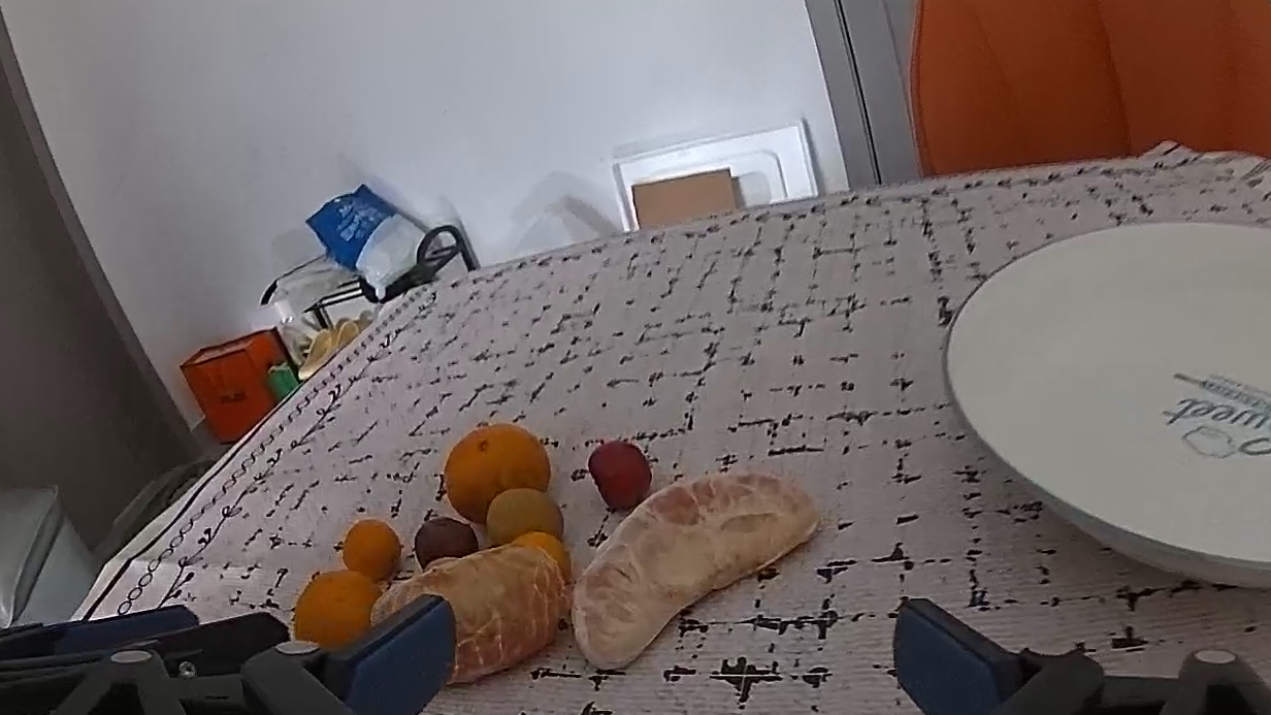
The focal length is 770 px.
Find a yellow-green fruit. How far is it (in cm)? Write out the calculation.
Position in the image: (515, 511)
Endpoints: (486, 519), (559, 511)
Span in pixels = sqrt((559 - 486)**2 + (519 - 511)**2) = 73 px
Physical span ~ 2.7 cm
Depth = focal length * physical span / span in pixels = 770 * 2.7 / 73 = 28.5 cm
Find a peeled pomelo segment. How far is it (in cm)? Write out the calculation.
Position in the image: (692, 539)
Endpoints: (574, 625), (785, 479)
Span in pixels = sqrt((785 - 574)**2 + (625 - 479)**2) = 257 px
Physical span ~ 8.5 cm
Depth = focal length * physical span / span in pixels = 770 * 8.5 / 257 = 25.5 cm
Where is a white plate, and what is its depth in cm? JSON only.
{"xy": [1237, 403], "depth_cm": 22.4}
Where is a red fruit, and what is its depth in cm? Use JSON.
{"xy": [618, 468], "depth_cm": 28.6}
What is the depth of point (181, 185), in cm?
204.7
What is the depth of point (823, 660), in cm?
20.5
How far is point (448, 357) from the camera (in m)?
0.47
